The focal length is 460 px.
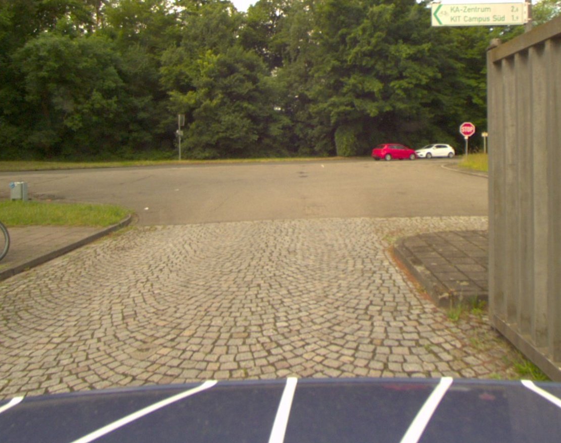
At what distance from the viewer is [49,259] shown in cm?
714

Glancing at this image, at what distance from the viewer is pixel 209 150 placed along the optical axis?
142 feet

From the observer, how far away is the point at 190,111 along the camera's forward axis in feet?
139

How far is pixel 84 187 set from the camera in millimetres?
20274

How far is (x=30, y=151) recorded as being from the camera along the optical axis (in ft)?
129

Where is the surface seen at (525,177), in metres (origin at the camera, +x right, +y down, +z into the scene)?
(1.59, -0.29, 2.92)

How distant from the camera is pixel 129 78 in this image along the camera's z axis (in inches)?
1723

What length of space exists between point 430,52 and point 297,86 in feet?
43.9

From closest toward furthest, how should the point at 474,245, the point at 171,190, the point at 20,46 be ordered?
the point at 474,245
the point at 171,190
the point at 20,46

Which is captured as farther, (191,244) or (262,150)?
(262,150)

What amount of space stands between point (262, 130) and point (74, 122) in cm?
1755

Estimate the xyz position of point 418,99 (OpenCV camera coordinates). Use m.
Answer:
(13.03, -11.47, 41.57)

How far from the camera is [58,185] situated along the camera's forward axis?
69.2 ft

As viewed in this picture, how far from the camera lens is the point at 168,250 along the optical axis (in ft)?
26.2

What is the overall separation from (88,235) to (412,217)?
22.2ft

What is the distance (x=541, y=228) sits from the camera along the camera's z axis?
9.10ft

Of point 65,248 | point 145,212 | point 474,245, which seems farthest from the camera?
point 145,212

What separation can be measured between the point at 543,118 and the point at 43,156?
44144mm

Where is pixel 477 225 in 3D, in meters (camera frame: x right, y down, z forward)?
(4.00, 0.05, 9.31)

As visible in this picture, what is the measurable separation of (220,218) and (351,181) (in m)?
9.40

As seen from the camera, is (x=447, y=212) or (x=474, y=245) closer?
(x=474, y=245)

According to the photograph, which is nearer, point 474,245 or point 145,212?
point 474,245

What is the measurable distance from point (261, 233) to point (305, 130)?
127 feet
